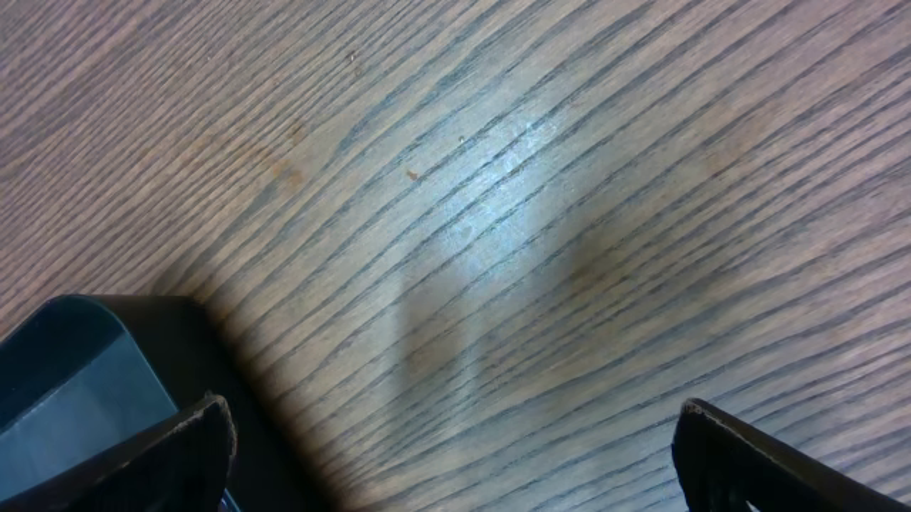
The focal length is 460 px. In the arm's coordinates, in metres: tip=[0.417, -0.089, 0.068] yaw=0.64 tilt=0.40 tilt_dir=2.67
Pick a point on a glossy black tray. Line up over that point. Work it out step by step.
Glossy black tray: pixel (71, 371)
Going straight down, the gripper lands at: (490, 335)
Error right in the picture ~ -0.188 m
Error up in the picture ~ -0.026 m
Picture right, in the arm's axes = (cos(yaw), sin(yaw)) = (cos(0.64), sin(0.64)) = (0.802, 0.597)
Picture up, in the arm's axes = (-sin(yaw), cos(yaw)) = (-0.597, 0.802)
Move = error right * picture right + error up * picture up = -0.188 * (0.802, 0.597) + (-0.026) * (-0.597, 0.802) = (-0.135, -0.133) m
Target = tip + move = (0.417, -0.089) + (-0.135, -0.133) = (0.282, -0.222) m
Distance to move = sqrt((-0.135)**2 + (-0.133)**2) = 0.190 m
Already lined up (within 0.02 m)? 0.190 >= 0.02, so no
